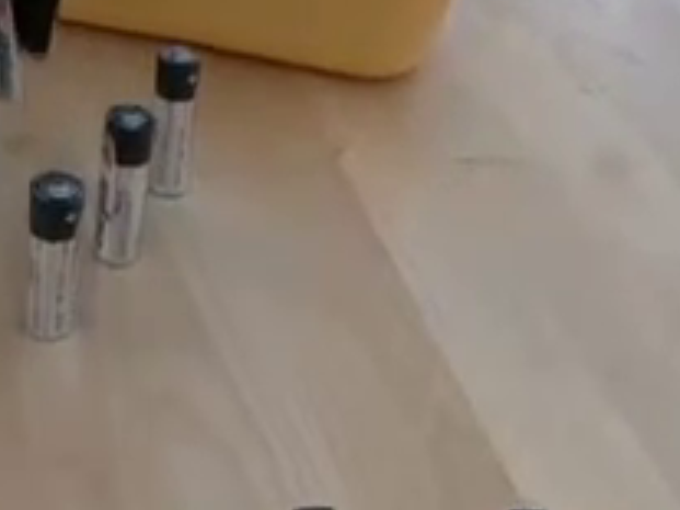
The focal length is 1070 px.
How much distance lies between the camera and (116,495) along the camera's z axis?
255 mm

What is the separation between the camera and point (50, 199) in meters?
0.264

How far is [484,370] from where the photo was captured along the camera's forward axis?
1.039ft

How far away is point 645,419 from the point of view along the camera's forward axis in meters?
0.313

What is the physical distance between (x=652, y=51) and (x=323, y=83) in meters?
0.177

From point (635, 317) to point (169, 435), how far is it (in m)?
0.164

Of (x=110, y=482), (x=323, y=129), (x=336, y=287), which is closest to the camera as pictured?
(x=110, y=482)

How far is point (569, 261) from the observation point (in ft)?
1.210

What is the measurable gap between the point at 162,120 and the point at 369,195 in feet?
0.256

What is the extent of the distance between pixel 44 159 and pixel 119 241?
0.191 ft

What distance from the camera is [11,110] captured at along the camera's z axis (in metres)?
0.375

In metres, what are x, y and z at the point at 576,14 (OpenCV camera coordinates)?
(0.114, -0.114, 0.529)

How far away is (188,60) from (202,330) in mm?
83

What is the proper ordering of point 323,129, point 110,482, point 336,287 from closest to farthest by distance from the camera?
point 110,482 → point 336,287 → point 323,129

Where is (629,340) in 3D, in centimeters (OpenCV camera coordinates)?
(9.3, 2.8, 34.1)

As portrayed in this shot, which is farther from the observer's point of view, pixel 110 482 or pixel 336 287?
pixel 336 287

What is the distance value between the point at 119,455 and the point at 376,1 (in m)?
0.217

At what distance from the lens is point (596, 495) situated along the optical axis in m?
0.286

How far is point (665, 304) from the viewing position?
1.183 ft

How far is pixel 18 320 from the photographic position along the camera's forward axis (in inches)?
11.61

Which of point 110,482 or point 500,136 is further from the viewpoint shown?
point 500,136

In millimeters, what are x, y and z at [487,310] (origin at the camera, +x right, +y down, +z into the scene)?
(47, 18, 339)
